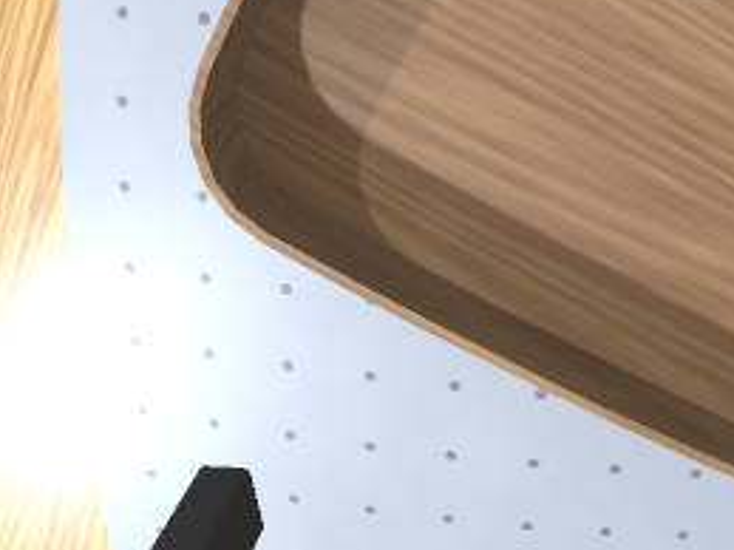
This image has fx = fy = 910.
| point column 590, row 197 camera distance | 226 mm |
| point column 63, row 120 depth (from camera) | 251 mm |
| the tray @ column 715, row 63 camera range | 206 mm |
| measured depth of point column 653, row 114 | 214 mm |
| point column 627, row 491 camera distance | 263 mm |
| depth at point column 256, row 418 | 276 mm |
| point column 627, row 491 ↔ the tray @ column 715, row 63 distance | 131 mm |
